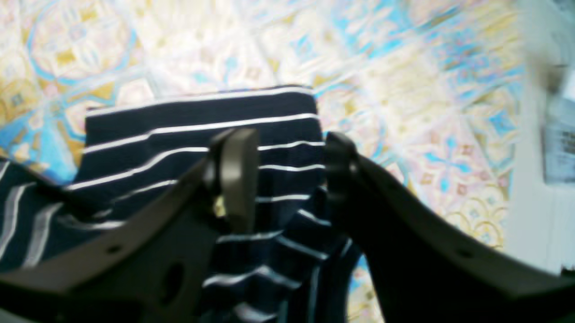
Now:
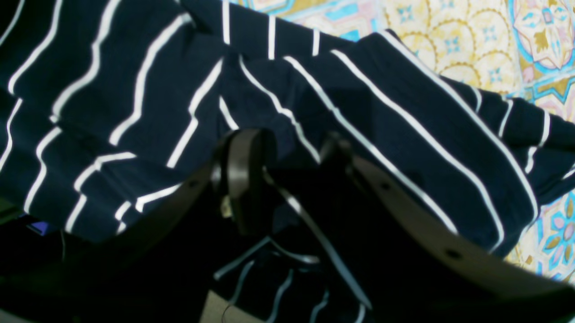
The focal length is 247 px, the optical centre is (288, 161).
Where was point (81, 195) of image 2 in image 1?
out of view
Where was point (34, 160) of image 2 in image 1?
out of view
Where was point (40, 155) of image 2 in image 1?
out of view
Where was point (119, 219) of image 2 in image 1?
out of view
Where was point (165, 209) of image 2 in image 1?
on the gripper
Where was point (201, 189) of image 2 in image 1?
on the gripper
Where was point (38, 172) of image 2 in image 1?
out of view
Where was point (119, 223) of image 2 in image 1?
out of view
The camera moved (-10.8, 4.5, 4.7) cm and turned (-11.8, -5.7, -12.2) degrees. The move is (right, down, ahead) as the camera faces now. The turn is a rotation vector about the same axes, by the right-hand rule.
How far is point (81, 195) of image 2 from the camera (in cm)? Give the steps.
Match in image 1: out of view, so can't triangulate
Estimated depth: about 12.2 cm
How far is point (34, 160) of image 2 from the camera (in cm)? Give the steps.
Match in image 1: out of view, so can't triangulate
Estimated depth: about 11.9 cm
